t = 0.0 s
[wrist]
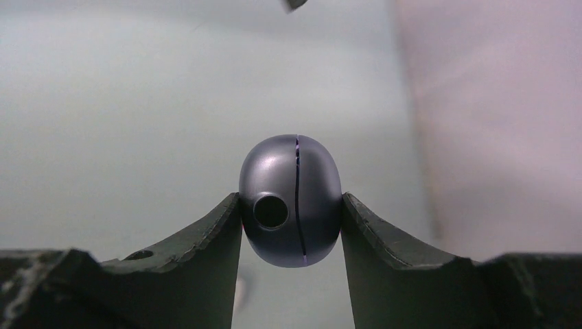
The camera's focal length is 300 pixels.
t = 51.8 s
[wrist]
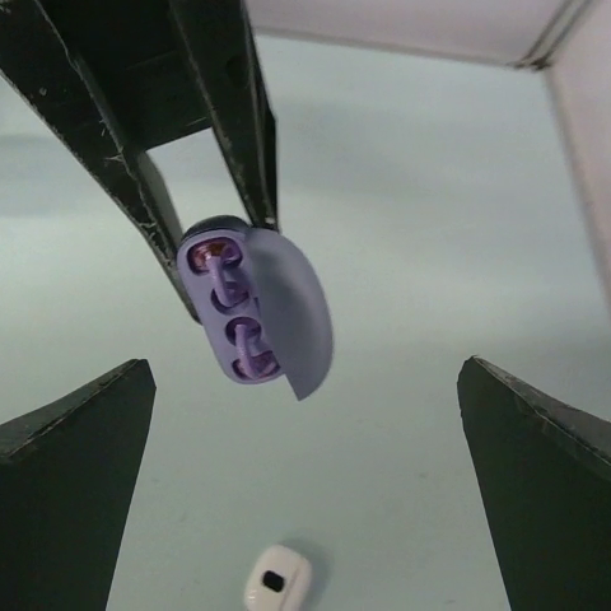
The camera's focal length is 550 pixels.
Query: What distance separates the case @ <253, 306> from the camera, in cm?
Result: approx. 17.9 cm
